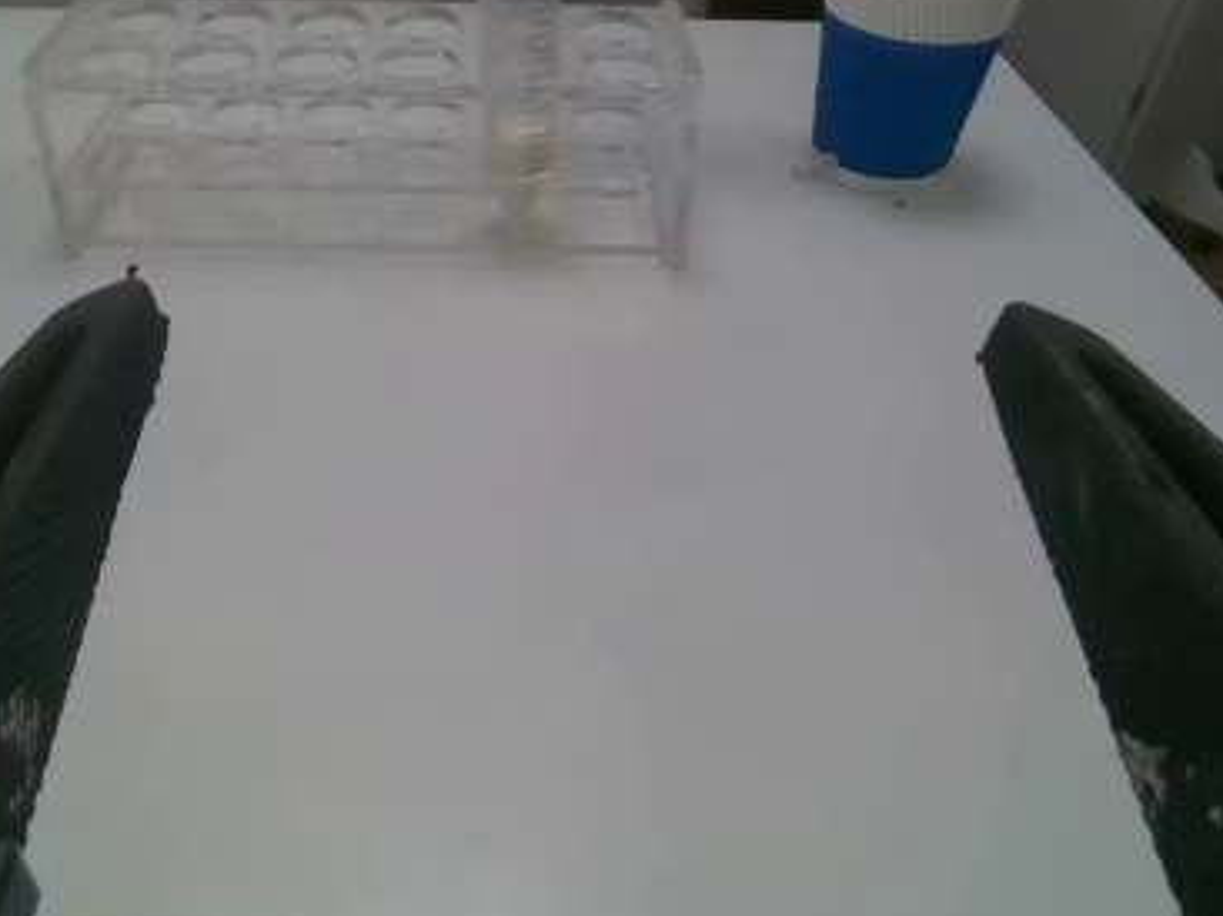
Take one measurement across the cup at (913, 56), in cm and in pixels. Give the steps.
Physical size ≈ 6.2 cm
Edge pixels: (823, 48), (986, 64)
Apparent size = √((986 - 823)² + (64 - 48)²) = 164 px
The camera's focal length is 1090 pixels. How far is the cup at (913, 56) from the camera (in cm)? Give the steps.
Depth = focal length × physical size / apparent size = 1090 × 6.2 / 164 = 41.2 cm
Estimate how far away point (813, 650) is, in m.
0.280
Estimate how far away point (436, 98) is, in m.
0.393
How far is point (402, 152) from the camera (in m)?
0.411
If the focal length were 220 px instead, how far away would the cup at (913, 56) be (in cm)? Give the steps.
Depth = focal length × physical size / apparent size = 220 × 6.2 / 164 = 8.3 cm
